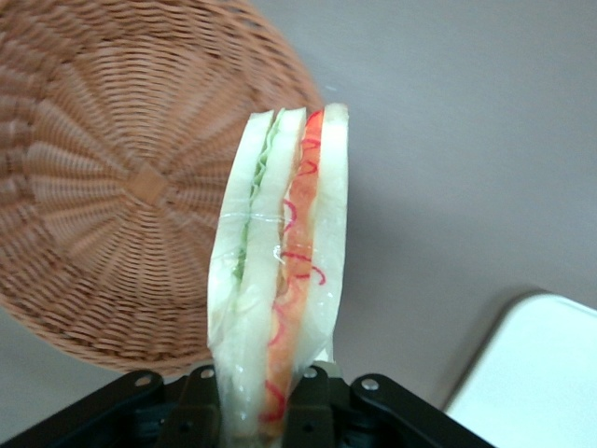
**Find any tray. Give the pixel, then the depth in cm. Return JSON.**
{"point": [541, 373], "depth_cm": 31.8}

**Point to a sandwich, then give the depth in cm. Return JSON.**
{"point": [279, 280], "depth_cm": 12.0}

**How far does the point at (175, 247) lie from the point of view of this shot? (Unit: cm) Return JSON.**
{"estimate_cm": 30.2}

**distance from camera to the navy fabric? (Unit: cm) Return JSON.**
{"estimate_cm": null}

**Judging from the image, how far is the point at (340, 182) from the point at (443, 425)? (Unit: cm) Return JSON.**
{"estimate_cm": 8.7}

